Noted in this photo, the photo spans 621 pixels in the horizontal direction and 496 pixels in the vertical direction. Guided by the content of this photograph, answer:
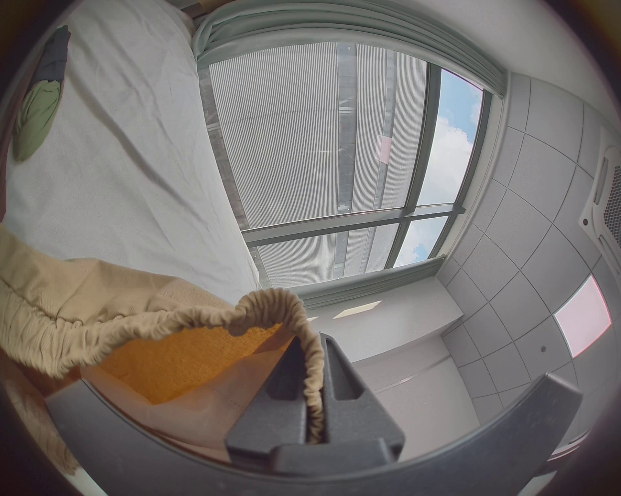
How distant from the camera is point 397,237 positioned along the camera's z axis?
72.02 inches

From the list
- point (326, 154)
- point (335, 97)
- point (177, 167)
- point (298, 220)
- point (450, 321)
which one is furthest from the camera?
point (450, 321)

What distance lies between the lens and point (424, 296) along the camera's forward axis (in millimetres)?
2131

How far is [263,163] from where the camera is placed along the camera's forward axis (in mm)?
1084

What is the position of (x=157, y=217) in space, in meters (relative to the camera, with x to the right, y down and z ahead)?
(-0.440, -0.088, 0.375)

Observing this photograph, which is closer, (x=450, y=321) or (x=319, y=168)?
(x=319, y=168)

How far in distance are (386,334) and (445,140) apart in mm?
2221

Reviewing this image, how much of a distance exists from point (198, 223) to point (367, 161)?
125.7cm

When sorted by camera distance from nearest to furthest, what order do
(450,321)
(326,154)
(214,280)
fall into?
(214,280), (326,154), (450,321)

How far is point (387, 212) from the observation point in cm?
156.5

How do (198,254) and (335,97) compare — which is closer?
(198,254)

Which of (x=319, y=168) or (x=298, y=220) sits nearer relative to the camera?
(x=319, y=168)

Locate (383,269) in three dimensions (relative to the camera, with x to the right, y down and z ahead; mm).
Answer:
(997, 289, 2183)

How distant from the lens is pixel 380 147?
1154 millimetres

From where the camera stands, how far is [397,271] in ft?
6.574

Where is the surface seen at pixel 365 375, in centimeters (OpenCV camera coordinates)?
(81.9, 189.0, 204.0)

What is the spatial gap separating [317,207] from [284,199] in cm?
29.3

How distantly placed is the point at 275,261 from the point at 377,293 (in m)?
1.509

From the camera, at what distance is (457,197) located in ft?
5.501

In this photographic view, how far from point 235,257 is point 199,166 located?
58.6cm

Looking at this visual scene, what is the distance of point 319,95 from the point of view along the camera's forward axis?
839 millimetres

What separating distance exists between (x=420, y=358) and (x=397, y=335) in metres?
1.037

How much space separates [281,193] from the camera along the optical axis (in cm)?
128.0
